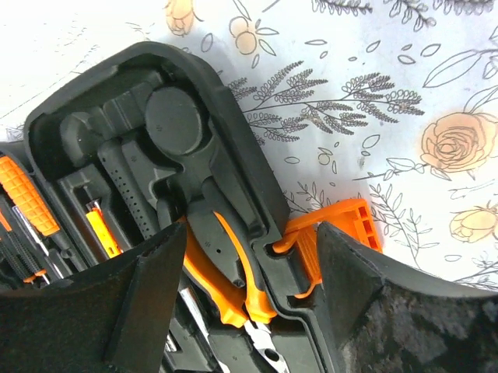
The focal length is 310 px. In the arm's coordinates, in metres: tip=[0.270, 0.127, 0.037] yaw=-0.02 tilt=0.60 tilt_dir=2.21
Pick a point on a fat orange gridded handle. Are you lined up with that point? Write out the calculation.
Fat orange gridded handle: at (21, 190)
Spot straight below the gripper: (250, 227)
Error right in the picture ≈ -0.171 m
Error up in the picture ≈ -0.007 m (measured parallel to the ground, though from here the point appears above the landing spot)
Picture right, in the arm's axes = (cos(yaw), sin(yaw)) = (cos(-0.02), sin(-0.02)) = (1.000, -0.020)
Picture up, in the arm's axes = (-sin(yaw), cos(yaw)) = (0.020, 1.000)
Move = error right × picture right + error up × picture up = -0.171 × (1.000, -0.020) + (-0.007) × (0.020, 1.000) = (-0.171, -0.004) m
New position = tip + move = (0.270, 0.127) + (-0.171, -0.004) = (0.099, 0.123) m
Length of the move = √((-0.171)² + (-0.004)²) = 0.171 m
Lined up (within 0.02 m)? 0.171 ≥ 0.02, so no
